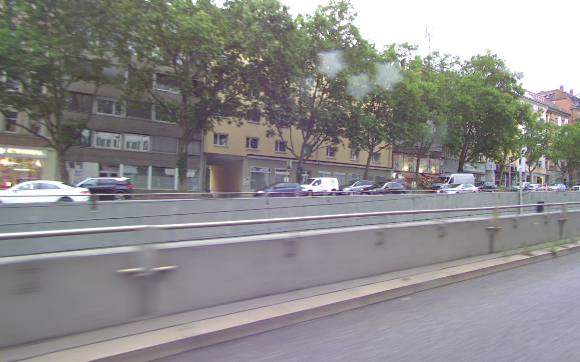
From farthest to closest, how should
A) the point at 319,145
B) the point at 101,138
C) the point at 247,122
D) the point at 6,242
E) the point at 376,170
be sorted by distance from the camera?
the point at 376,170 → the point at 319,145 → the point at 247,122 → the point at 101,138 → the point at 6,242

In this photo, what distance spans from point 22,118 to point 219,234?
25090 millimetres

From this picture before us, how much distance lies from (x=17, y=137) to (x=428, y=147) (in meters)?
45.5

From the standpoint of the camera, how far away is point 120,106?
31.2 meters

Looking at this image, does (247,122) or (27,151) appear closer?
(27,151)

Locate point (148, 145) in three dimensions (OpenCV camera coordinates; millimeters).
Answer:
(-13965, -3388, 32411)

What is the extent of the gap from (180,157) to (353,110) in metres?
16.5

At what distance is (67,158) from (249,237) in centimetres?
2383

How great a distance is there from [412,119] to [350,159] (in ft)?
33.0

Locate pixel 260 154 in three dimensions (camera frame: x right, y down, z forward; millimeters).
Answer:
(-3336, -2921, 37866)

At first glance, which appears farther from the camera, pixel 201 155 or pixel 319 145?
pixel 319 145

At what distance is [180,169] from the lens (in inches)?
1129

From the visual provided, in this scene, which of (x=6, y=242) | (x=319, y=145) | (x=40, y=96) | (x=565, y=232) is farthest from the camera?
(x=319, y=145)

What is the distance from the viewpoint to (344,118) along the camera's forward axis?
32.2 metres

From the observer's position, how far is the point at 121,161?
31056 mm

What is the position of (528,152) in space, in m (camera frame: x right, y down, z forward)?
(41.75, -4.80, 59.29)

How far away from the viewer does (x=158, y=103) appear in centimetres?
2783

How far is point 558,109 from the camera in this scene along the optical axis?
7696 cm

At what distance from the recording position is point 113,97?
3084 cm

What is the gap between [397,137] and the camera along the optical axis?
135 ft

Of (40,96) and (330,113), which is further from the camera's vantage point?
(330,113)

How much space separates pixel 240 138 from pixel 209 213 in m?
24.9

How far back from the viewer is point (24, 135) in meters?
27.3
